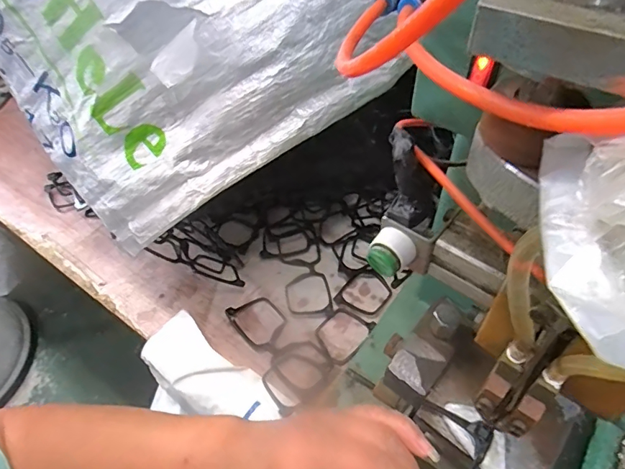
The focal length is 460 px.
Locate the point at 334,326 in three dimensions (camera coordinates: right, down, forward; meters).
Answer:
(0.025, 0.106, 0.532)

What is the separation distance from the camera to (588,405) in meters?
0.22

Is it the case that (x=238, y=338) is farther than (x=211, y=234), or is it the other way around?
(x=211, y=234)

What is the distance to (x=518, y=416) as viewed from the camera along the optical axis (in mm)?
224

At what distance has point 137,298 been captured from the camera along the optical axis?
1.888 feet

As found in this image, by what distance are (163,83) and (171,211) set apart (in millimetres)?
110

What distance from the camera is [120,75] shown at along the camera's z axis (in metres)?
0.38

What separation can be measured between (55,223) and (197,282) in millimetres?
246

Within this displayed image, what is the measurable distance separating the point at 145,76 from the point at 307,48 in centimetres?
13.6

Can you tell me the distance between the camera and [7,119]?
79.2cm

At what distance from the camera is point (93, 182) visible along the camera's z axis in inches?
17.42

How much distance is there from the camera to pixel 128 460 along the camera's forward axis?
0.980 feet

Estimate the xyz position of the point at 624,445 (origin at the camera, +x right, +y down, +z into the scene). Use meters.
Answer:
(0.257, 0.174, 0.380)

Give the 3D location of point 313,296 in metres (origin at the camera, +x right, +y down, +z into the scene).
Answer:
(0.002, 0.075, 0.557)

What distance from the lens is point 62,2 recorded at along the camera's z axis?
0.38 metres

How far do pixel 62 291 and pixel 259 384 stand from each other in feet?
3.75

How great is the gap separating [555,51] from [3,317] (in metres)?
1.60

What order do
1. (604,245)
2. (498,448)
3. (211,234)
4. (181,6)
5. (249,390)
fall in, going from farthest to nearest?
(211,234)
(249,390)
(181,6)
(498,448)
(604,245)

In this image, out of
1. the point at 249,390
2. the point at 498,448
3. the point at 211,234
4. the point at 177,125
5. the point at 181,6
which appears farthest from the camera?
the point at 211,234

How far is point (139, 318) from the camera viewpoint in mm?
555

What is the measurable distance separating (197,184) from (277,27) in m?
0.15

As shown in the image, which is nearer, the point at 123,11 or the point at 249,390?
the point at 123,11

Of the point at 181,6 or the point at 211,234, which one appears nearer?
the point at 181,6
